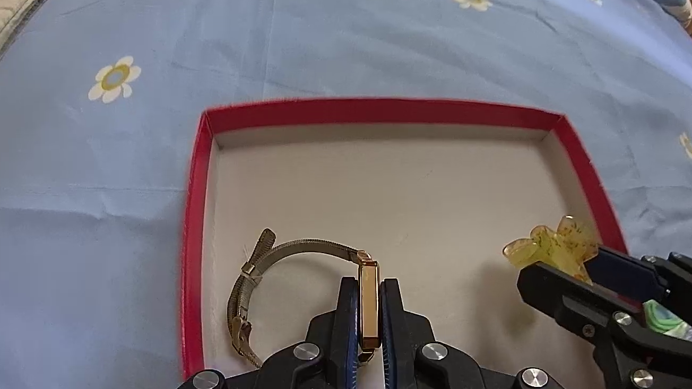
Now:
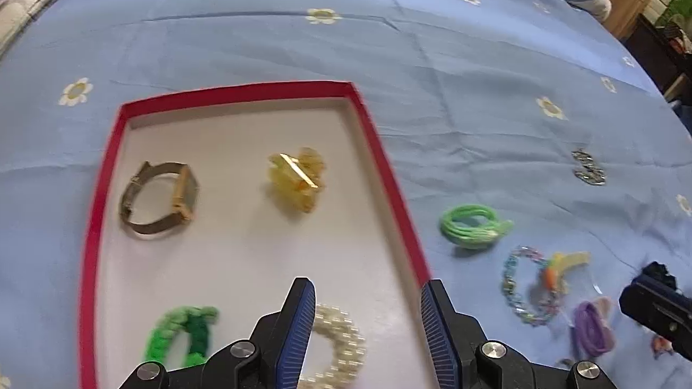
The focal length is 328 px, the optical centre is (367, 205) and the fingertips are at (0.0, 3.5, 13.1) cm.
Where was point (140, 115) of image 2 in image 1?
[236, 130]
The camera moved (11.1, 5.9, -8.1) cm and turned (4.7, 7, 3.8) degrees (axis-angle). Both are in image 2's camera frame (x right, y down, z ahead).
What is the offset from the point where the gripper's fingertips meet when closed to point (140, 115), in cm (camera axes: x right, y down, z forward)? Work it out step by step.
Match in image 1: (236, 130)
Lens distortion: too large to triangulate
Estimated depth ≈ 22.9 cm
Right of the camera ≈ -19.9 cm
Down from the camera ≈ -7.8 cm
From the fingertips = (right, down, depth) - fingertips = (-19.9, -7.8, 22.9) - (0.0, 3.5, 13.1) = (-19.9, -11.3, 9.8) cm
Between the fingers? no
